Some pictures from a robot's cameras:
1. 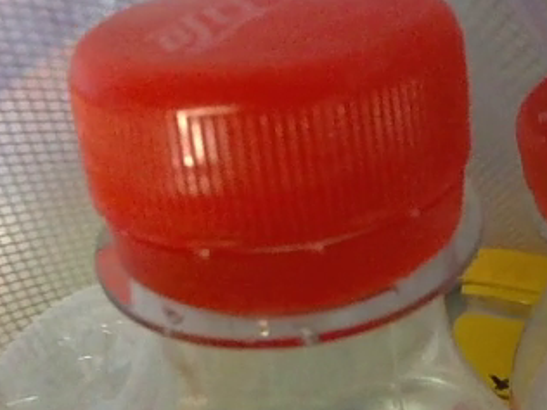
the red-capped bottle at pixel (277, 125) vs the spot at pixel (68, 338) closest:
red-capped bottle at pixel (277, 125)
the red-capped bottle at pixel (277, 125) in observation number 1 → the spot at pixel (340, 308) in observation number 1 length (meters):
0.02
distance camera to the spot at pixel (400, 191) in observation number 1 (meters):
0.07
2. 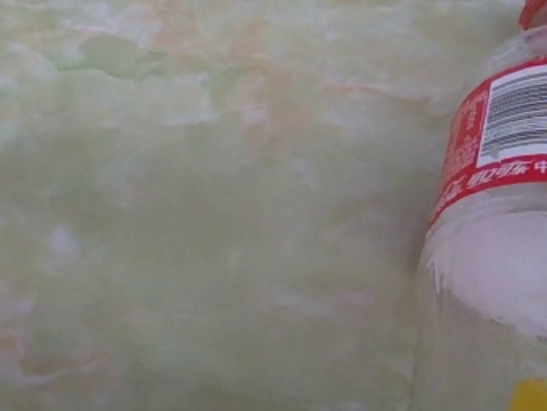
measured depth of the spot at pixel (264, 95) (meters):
0.25
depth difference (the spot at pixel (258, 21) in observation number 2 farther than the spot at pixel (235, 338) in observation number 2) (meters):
0.10
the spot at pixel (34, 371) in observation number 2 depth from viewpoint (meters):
0.17
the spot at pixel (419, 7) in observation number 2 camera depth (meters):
0.29
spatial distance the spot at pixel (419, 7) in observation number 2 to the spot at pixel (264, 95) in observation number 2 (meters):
0.09
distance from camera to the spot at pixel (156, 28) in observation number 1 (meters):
0.08
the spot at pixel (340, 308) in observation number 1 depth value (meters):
0.07
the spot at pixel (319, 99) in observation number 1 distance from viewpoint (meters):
0.06
